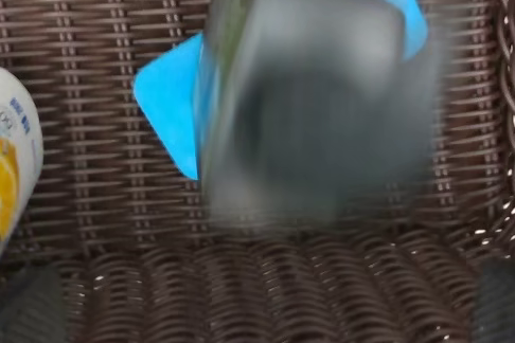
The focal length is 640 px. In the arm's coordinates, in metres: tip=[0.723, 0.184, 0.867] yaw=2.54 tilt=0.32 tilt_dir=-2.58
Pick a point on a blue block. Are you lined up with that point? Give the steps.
Blue block: pixel (165, 108)
Spot straight below the gripper: (211, 155)
Gap right in the image ≈ -0.019 m
Gap up in the image ≈ 0.022 m
Image right, in the arm's axes = (cos(yaw), sin(yaw)) = (cos(2.54), sin(2.54)) = (-0.824, 0.566)
Image up, in the arm's axes = (-sin(yaw), cos(yaw)) = (-0.566, -0.824)
Move = gap right · image right + gap up · image up = -0.019 · (-0.824, 0.566) + 0.022 · (-0.566, -0.824) = (0.003, -0.029) m
Goal = tip + move = (0.723, 0.184) + (0.003, -0.029) = (0.726, 0.155) m
Length of the move = √(0.003² + (-0.029)²) = 0.029 m
Lined up (within 0.02 m)? 0.029 ≥ 0.02, so no
